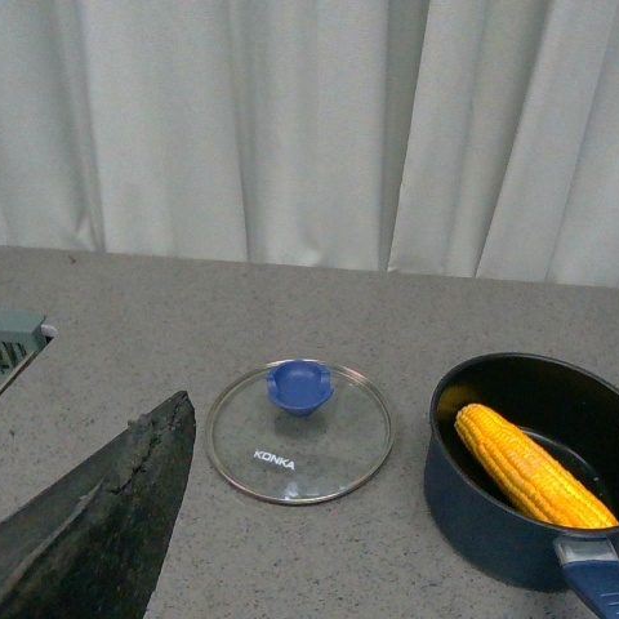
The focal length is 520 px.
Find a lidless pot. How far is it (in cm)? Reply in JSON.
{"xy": [566, 406], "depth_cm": 44.4}
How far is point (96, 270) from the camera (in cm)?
68.7
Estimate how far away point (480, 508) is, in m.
0.33
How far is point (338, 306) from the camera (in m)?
0.65
